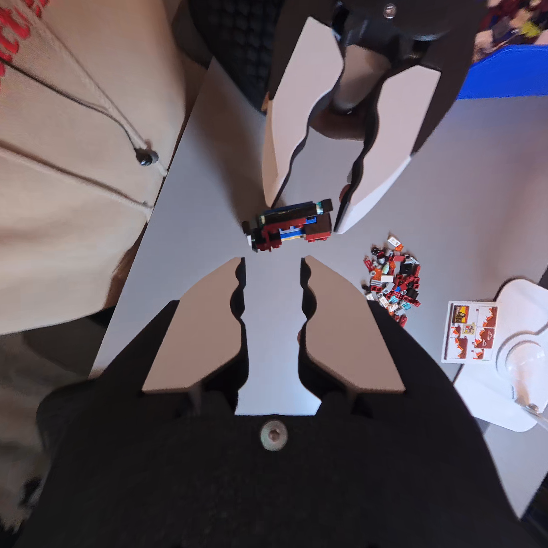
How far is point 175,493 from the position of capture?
42 mm

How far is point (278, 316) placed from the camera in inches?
13.03

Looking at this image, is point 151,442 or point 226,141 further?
point 226,141

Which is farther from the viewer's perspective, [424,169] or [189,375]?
[424,169]

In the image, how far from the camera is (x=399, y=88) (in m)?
0.120

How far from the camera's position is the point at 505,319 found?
0.353 m

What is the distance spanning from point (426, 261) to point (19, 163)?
43.8 cm

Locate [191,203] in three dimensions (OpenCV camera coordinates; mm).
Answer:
(-109, -93, 302)

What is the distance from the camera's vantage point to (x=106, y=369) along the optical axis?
67 millimetres

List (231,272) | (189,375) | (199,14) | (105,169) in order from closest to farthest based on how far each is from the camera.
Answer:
(189,375) → (231,272) → (105,169) → (199,14)

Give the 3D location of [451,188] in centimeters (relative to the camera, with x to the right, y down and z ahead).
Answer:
(25.0, -12.1, 32.5)

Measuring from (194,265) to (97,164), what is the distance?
14.7cm

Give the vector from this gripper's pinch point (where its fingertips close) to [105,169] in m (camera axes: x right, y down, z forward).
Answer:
(-0.156, -0.089, 0.069)

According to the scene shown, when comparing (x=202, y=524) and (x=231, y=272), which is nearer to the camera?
(x=202, y=524)

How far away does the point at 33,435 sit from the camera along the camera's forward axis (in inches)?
43.18

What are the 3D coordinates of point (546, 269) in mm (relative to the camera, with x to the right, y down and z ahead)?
(417, -6, 351)

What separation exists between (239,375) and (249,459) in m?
0.028

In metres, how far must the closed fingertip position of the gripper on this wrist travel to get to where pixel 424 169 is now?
0.304

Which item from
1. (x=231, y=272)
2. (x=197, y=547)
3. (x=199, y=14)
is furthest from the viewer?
(x=199, y=14)

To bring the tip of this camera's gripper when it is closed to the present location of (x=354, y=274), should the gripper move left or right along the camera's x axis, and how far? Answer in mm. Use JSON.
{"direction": "right", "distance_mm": 116}

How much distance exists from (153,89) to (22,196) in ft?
0.502

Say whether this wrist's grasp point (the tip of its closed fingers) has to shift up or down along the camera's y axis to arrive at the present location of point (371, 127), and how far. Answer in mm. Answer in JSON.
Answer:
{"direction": "up", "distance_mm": 75}

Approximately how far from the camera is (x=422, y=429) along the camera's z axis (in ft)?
0.177

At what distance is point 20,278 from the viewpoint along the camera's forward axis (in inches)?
7.70

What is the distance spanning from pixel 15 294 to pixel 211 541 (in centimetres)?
27.4

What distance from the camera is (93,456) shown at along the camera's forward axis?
4.9 cm

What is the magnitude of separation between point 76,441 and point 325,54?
18.0 cm
